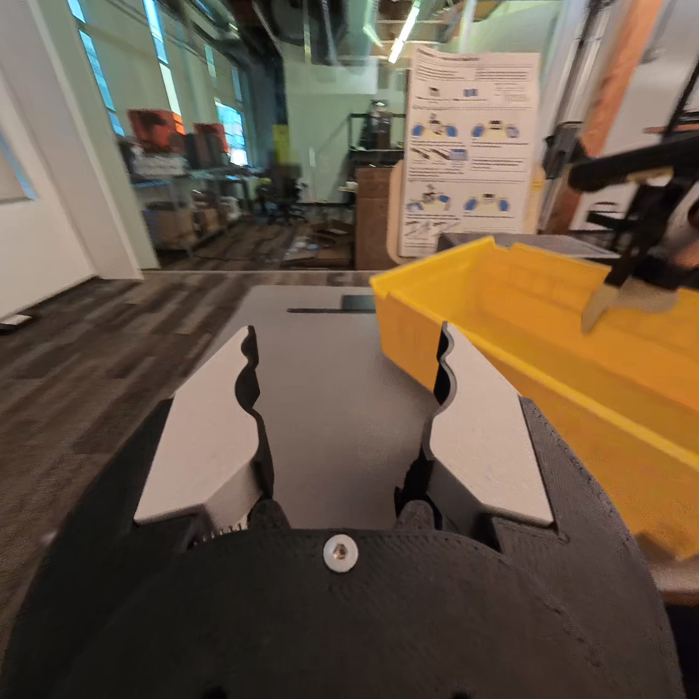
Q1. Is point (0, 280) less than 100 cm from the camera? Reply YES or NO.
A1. NO

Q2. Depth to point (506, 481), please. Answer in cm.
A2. 6.5 cm

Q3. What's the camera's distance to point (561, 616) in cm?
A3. 4.3 cm

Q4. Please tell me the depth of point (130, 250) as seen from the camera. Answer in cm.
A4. 282.2 cm

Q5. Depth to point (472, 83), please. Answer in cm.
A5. 63.8 cm

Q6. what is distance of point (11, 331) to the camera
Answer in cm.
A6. 208.2 cm

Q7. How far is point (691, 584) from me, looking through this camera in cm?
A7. 28.7 cm

